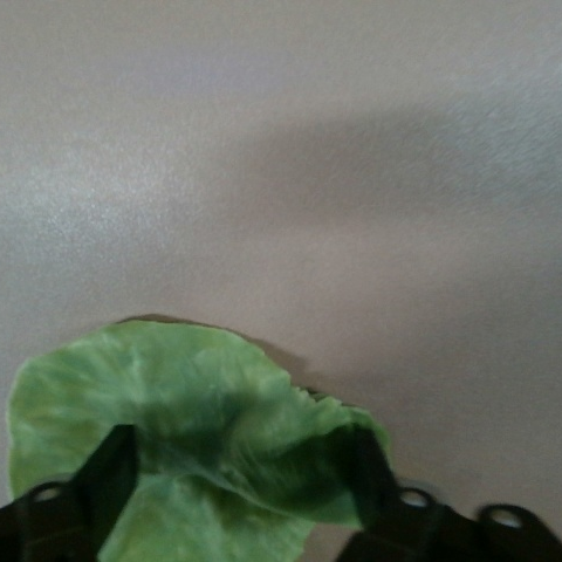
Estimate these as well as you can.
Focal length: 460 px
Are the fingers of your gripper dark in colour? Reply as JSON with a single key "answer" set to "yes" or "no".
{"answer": "yes"}
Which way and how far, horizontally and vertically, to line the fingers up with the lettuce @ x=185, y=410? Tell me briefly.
Move the gripper 16 millimeters to the left and 27 millimeters up.
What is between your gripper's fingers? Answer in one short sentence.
A green, leafy object that looks like a lettuce leaf is between the fingers.
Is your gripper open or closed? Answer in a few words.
It is open.
